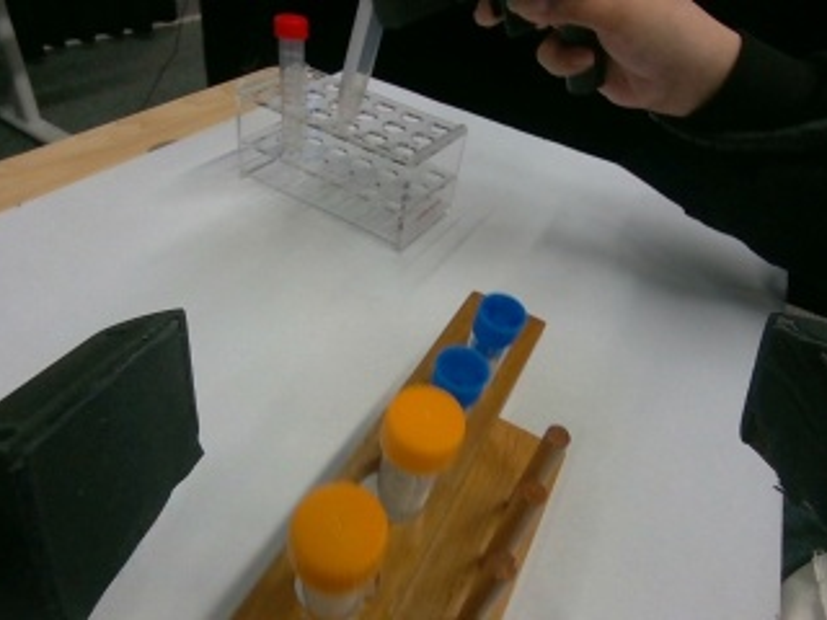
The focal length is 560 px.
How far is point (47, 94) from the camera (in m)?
1.859
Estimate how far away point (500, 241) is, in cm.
43.7
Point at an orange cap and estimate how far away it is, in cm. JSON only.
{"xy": [337, 533], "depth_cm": 11.6}
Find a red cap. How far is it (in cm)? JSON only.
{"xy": [293, 24], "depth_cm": 36.5}
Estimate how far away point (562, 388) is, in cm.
33.1
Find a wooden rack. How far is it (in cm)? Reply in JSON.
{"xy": [456, 551], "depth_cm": 23.3}
